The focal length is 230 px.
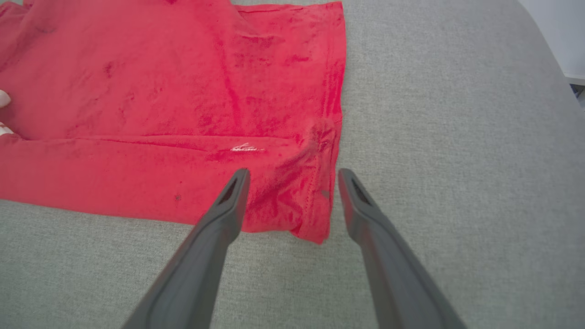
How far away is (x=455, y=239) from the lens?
168mm

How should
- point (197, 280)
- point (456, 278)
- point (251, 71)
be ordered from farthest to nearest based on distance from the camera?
point (251, 71) → point (456, 278) → point (197, 280)

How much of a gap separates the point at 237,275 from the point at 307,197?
0.076 m

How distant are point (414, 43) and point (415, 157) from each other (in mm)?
137

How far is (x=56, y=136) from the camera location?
19.1cm

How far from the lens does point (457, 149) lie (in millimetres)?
192

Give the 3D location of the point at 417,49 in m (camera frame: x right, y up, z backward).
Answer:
(0.135, 0.121, -0.234)

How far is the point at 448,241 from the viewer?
167mm

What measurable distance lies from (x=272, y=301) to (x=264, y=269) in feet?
0.074

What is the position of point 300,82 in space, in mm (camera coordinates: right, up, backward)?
(9, 74, -207)

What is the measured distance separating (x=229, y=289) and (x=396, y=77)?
237 millimetres

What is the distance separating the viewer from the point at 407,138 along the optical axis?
0.194 m

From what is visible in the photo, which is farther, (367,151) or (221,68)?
(221,68)

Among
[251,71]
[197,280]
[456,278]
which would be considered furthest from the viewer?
[251,71]

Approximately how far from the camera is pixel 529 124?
0.204 m

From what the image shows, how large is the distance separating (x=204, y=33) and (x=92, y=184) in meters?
0.182

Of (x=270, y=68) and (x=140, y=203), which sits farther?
(x=270, y=68)

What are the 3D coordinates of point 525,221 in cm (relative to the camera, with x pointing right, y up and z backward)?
(19.0, -4.8, -17.2)

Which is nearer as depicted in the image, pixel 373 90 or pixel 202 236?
pixel 202 236

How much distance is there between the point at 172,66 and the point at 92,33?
124mm

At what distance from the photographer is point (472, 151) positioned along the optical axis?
192mm

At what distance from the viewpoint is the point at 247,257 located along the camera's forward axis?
164 millimetres

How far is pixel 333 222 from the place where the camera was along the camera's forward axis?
171 mm
